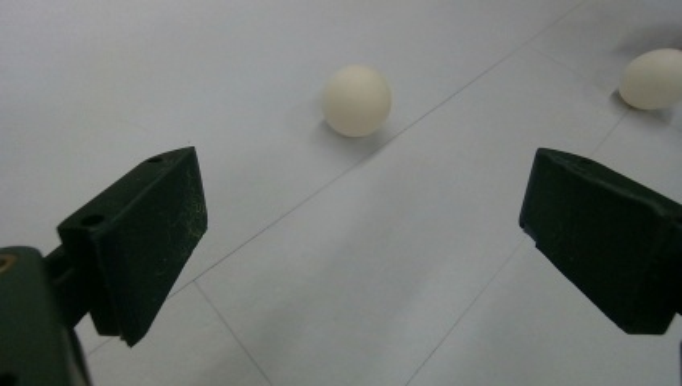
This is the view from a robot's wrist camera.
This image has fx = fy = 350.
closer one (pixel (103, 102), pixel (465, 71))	pixel (103, 102)
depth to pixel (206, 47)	244 mm
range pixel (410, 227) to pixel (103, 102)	193 mm
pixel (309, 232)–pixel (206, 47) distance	162 mm
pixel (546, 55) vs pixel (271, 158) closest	pixel (271, 158)
